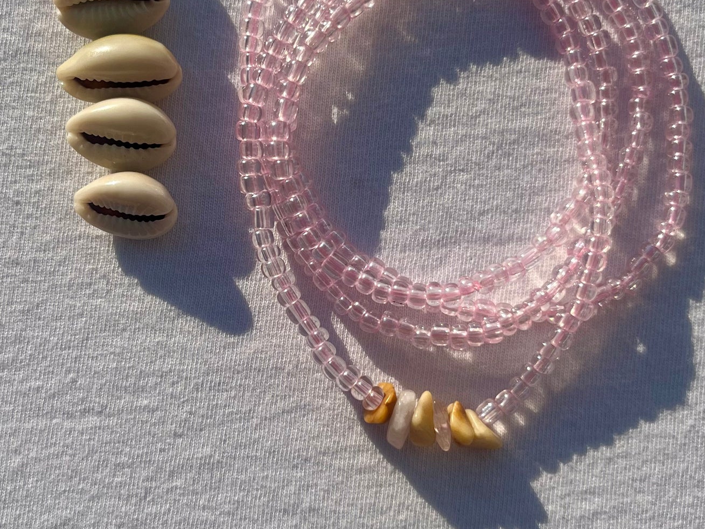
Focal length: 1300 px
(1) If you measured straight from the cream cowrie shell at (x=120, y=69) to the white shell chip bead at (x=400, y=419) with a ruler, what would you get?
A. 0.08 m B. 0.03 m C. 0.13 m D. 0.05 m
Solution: A. 0.08 m
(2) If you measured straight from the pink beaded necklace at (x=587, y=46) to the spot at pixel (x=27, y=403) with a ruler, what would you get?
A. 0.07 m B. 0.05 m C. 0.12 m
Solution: C. 0.12 m
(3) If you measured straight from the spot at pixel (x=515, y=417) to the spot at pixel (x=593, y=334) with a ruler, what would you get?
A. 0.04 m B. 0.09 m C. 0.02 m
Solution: C. 0.02 m
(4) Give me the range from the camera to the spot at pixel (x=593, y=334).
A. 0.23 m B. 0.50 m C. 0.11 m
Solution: A. 0.23 m
